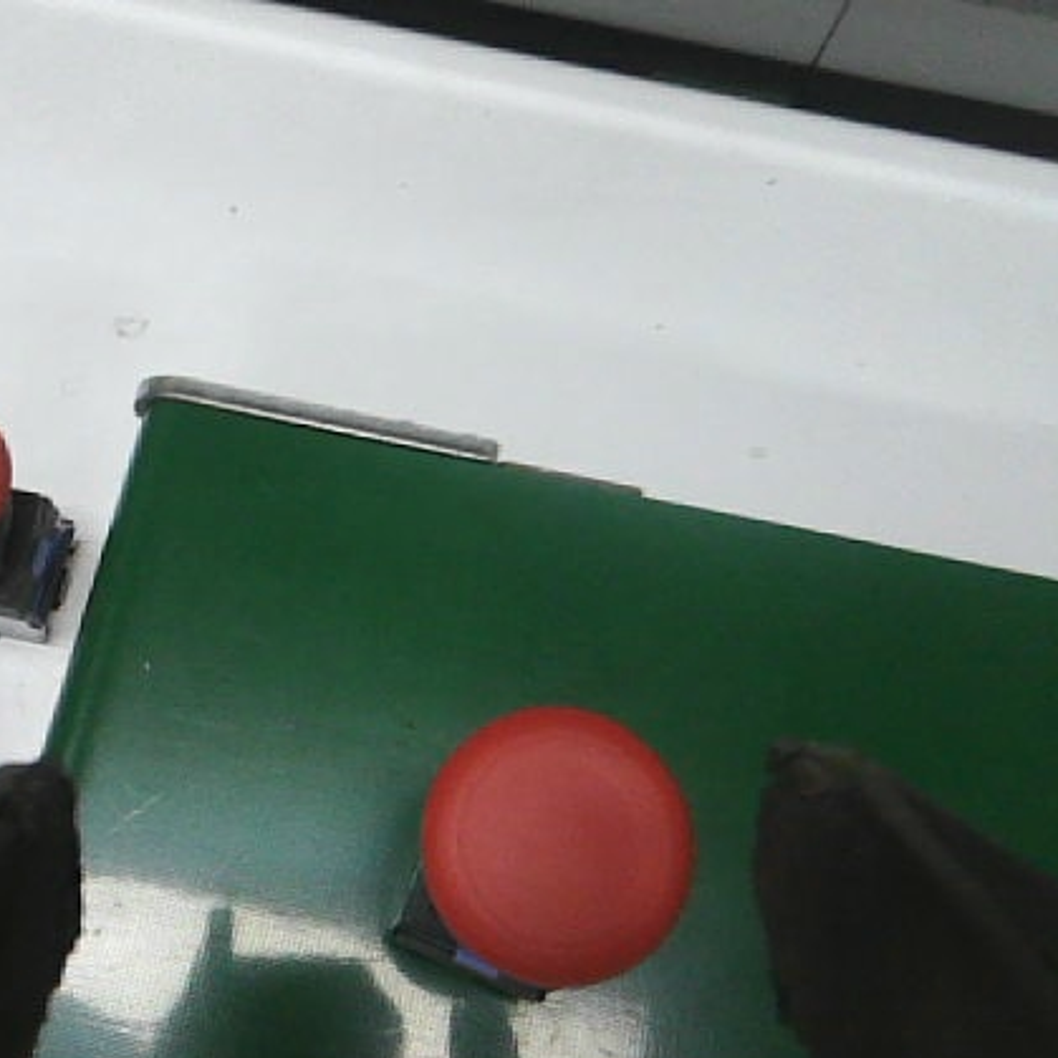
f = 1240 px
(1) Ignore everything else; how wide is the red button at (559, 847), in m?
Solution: 0.038 metres
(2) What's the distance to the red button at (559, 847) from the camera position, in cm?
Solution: 17.3 centimetres
